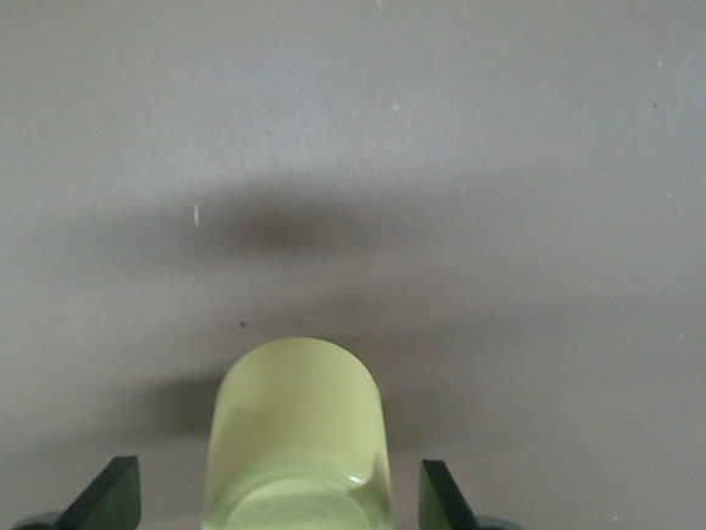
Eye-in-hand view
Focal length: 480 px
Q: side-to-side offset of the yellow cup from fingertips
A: right 0.5 cm
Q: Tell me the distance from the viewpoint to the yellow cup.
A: roughly 13.0 cm
